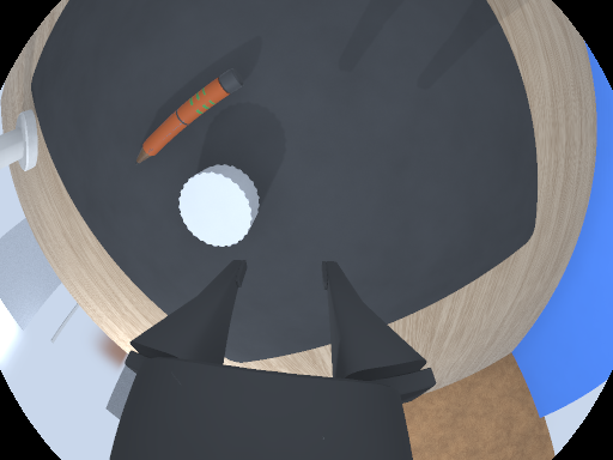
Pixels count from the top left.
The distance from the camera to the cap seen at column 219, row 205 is 113 mm.
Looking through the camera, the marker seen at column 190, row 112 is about 92 mm away.
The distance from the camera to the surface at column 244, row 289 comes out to 173 mm.
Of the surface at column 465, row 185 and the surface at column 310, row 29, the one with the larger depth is the surface at column 465, row 185.
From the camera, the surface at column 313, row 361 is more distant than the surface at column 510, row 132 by 147 mm.
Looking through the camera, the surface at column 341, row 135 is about 111 mm away.
